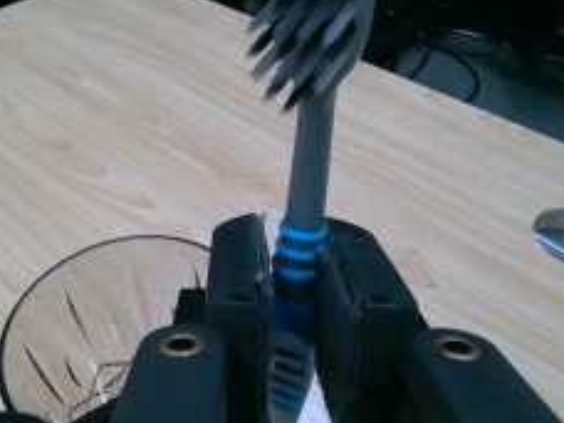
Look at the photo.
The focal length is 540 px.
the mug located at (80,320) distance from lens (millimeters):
179
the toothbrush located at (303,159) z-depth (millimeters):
89
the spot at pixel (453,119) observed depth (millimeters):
413
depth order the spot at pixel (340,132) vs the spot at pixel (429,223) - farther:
spot at pixel (340,132)
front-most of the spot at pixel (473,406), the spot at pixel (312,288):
spot at pixel (473,406)
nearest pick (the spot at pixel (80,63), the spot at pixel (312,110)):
spot at pixel (312,110)
